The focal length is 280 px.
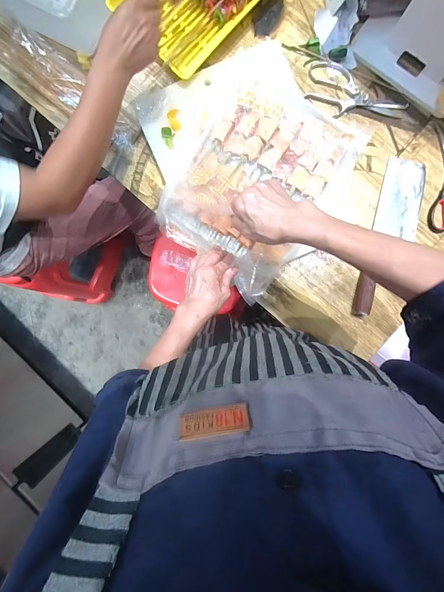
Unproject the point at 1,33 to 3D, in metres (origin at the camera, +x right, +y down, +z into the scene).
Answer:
(-0.416, -0.494, 0.532)

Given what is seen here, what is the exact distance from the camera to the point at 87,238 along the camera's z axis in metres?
0.683

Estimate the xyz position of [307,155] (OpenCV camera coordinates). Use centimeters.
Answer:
(15.3, -25.2, 50.6)

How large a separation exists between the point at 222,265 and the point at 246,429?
1.058 feet

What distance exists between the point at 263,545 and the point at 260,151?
52.9 centimetres

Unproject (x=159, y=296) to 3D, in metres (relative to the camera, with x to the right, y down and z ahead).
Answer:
(-0.174, 0.001, 0.780)

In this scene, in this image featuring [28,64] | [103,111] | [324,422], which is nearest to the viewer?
[324,422]

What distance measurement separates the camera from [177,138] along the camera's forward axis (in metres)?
0.531

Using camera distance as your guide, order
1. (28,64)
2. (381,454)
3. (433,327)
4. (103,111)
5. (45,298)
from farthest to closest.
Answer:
(45,298), (28,64), (103,111), (433,327), (381,454)

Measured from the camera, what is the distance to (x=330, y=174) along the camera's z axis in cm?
50.6

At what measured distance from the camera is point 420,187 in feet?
1.777

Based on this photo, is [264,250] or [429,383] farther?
[264,250]

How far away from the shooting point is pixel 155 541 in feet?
0.518

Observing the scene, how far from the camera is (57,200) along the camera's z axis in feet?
1.414

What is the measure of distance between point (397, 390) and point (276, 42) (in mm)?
637

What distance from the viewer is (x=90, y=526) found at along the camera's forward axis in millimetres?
169

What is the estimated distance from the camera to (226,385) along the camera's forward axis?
0.233m

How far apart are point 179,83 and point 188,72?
33mm

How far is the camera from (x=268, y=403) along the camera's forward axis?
209 millimetres

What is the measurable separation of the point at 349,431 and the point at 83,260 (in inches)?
50.42

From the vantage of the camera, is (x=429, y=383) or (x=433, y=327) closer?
(x=429, y=383)

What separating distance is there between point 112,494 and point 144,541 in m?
0.037
